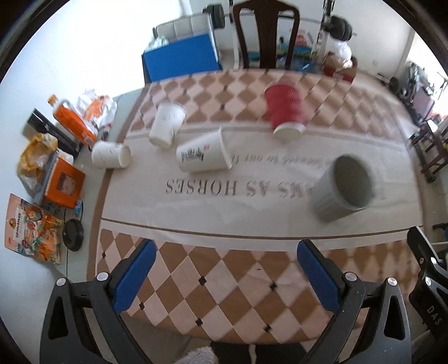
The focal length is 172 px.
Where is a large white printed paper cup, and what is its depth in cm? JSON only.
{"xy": [203, 152], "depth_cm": 28.6}
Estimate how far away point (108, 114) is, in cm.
47.6
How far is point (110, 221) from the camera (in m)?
0.332
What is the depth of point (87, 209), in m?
0.353
